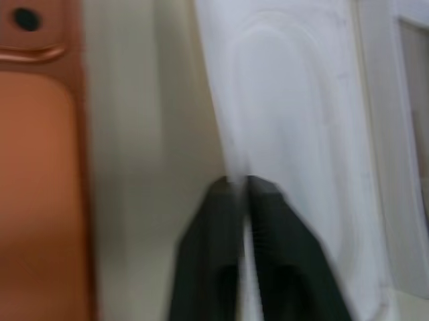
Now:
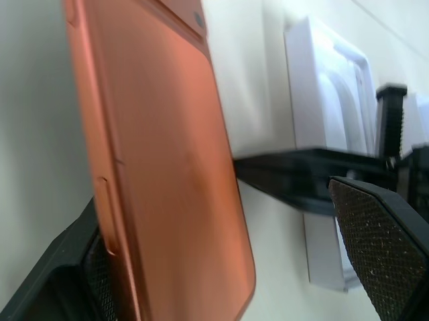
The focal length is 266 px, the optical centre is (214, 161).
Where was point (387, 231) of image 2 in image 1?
out of view
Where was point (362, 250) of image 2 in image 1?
on the gripper
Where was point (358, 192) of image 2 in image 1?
on the gripper
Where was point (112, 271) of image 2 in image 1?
out of view
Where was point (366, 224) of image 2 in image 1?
out of view
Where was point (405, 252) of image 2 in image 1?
on the gripper
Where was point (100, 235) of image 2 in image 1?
on the gripper
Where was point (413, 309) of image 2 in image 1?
on the gripper
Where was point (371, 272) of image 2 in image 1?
on the gripper
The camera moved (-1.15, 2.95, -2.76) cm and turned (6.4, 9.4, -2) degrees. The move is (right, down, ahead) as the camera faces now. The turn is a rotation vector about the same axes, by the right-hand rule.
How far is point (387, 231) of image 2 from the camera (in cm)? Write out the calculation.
Match in image 1: out of view, so can't triangulate
Depth by eye ≈ 6.6 cm
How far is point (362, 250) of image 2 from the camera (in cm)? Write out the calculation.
Match in image 1: it moves with the camera, so can't triangulate
Depth by eye ≈ 7.8 cm
